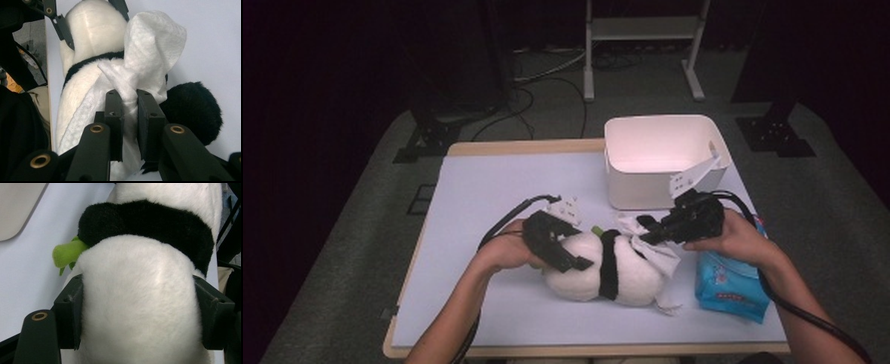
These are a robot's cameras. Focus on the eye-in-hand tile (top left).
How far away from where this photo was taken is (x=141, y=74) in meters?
0.11

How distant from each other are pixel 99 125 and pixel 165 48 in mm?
70

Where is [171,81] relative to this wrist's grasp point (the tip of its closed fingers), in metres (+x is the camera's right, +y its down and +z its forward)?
(0.080, -0.022, 0.160)

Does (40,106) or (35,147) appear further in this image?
(40,106)

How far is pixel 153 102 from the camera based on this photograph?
0.286ft

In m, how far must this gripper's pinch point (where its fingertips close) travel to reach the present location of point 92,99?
0.02

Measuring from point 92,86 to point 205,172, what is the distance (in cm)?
8.7

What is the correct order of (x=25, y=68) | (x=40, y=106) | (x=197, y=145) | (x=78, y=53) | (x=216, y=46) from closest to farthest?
(x=197, y=145) → (x=78, y=53) → (x=216, y=46) → (x=40, y=106) → (x=25, y=68)

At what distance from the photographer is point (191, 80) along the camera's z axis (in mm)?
267

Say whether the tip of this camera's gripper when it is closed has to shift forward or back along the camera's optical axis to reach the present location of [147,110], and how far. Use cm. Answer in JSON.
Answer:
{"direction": "back", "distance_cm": 3.4}

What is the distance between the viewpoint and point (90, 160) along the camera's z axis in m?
0.05

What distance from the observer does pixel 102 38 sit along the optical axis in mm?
162

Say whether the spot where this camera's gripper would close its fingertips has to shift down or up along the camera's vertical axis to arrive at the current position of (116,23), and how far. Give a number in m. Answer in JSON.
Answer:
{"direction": "up", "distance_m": 0.076}

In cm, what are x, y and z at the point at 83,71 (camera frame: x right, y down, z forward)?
(-3.3, -1.6, 14.2)

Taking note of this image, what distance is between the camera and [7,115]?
0.33 meters

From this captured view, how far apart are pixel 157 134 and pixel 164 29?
0.06 meters

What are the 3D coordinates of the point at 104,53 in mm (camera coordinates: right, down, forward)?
(-16, -37, 161)

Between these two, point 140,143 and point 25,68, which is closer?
point 140,143

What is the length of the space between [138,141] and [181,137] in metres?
0.03

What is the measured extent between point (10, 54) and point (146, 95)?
0.51 meters

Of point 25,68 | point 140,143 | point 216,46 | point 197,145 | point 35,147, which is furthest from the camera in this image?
point 25,68

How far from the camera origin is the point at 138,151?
94 millimetres

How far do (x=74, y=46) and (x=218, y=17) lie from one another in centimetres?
28.9

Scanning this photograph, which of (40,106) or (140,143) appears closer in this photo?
(140,143)

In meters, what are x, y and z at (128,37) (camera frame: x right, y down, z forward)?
(0.005, -0.033, 0.101)

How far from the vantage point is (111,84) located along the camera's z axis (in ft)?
0.36

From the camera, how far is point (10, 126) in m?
0.33
